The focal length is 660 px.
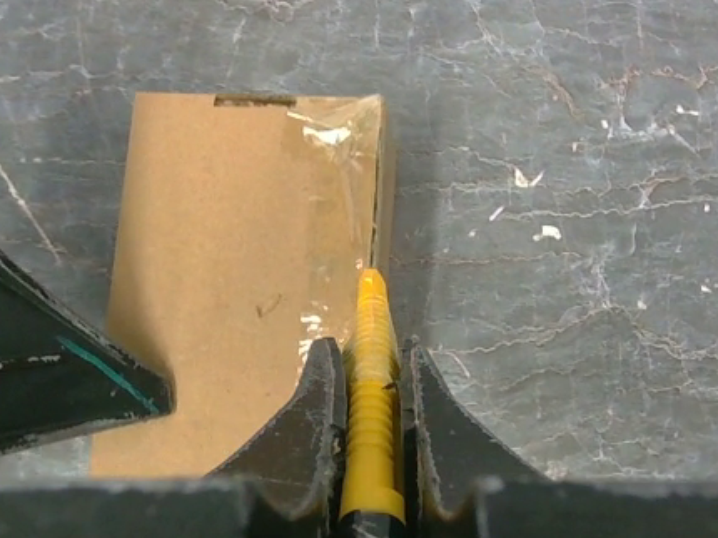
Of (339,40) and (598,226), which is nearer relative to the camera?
(598,226)

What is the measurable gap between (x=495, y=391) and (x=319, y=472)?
0.186 metres

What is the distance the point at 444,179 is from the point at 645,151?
0.083 metres

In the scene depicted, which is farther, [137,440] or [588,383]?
[588,383]

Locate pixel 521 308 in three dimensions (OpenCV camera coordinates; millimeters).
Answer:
(65, 16, 260)

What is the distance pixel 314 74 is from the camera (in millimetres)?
288

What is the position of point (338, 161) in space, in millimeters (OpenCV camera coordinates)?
(-7, -36, 221)

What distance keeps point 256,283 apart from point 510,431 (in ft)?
0.378

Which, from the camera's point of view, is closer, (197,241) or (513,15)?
(197,241)

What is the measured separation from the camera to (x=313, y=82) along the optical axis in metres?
0.287

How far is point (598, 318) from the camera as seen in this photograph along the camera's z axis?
0.837 feet

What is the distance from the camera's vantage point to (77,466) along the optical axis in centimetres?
27.2

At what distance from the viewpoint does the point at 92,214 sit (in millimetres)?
291

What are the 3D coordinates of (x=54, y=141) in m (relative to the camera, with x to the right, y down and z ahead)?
(-0.137, -0.057, 0.299)

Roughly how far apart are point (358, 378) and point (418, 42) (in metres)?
0.200

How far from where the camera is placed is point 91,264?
28.7cm

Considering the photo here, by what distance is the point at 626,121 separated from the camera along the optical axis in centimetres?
26.7

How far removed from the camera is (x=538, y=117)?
27.2 centimetres

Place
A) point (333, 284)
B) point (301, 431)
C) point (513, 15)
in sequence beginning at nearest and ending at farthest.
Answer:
point (301, 431) < point (333, 284) < point (513, 15)

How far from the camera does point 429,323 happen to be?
263mm

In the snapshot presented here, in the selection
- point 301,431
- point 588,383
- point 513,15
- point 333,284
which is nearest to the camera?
point 301,431

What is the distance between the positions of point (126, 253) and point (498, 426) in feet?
0.502

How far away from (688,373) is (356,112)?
0.529 ft
